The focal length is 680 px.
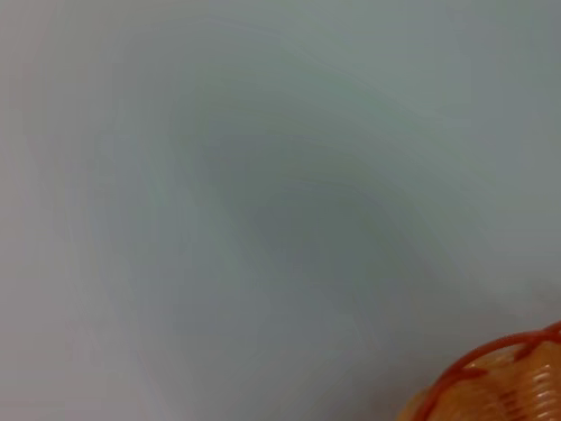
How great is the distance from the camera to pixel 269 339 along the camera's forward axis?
27.6 centimetres

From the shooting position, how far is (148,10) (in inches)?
13.62

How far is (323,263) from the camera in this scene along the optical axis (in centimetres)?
29.4

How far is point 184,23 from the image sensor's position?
13.61 inches

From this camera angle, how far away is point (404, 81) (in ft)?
1.146

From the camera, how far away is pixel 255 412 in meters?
0.262

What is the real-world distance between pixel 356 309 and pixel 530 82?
16.7cm

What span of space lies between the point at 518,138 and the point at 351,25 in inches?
4.10

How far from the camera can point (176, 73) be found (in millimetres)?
329

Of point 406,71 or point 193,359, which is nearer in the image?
point 193,359

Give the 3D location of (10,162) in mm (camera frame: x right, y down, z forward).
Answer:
(-116, -21, 295)

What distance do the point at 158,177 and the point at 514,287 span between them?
0.535 feet

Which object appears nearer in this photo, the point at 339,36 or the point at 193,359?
the point at 193,359

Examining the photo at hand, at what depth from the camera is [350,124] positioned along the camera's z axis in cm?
33.1

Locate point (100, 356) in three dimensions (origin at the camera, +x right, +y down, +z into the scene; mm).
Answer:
(-69, 56, 264)

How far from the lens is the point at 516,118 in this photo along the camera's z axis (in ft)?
1.148

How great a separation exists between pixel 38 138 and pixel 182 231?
78 mm

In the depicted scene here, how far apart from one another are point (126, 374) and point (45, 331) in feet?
0.117

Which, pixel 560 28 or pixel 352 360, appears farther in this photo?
pixel 560 28

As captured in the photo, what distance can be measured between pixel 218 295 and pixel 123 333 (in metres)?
0.040

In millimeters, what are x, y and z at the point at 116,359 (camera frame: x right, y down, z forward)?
(-63, 57, 264)
